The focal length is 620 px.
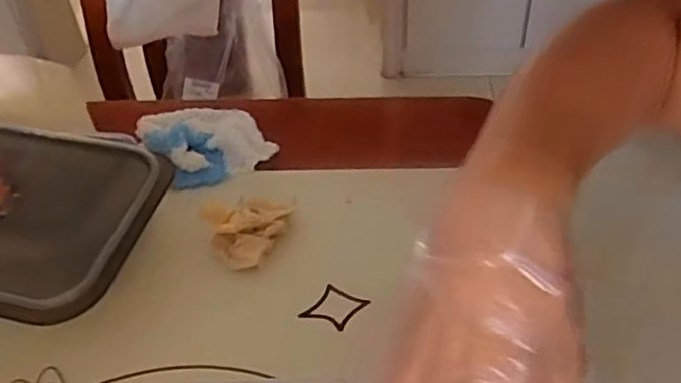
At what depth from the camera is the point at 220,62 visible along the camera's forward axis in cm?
106.4

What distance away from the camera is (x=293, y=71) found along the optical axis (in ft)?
3.849

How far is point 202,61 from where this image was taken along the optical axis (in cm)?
106.9

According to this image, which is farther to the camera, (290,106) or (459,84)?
(459,84)

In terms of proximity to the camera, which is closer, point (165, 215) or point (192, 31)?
point (165, 215)

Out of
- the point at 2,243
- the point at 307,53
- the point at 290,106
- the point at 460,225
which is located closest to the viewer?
the point at 460,225

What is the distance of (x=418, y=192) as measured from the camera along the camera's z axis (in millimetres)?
532

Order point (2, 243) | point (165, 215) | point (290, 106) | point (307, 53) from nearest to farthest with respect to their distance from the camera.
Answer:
point (2, 243) → point (165, 215) → point (290, 106) → point (307, 53)

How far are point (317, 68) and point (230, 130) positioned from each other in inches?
58.95

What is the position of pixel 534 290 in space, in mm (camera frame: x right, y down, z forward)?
(66, 34, 211)

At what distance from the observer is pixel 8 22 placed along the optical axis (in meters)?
2.112

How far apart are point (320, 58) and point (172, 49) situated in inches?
40.47

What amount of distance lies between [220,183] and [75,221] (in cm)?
14.0

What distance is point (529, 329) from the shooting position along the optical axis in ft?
0.683

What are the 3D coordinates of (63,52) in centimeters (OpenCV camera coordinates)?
(-102.6, -51.6, 229.2)

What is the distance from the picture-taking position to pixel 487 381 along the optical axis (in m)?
0.205

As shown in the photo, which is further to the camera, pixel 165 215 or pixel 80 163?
pixel 165 215

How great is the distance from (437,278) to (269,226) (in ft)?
0.867

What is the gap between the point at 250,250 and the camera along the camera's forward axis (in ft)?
1.552

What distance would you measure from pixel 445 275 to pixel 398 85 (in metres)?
1.960

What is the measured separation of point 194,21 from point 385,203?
729 mm

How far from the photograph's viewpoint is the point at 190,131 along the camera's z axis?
56.8cm

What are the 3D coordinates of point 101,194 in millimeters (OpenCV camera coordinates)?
(-175, 2, 453)
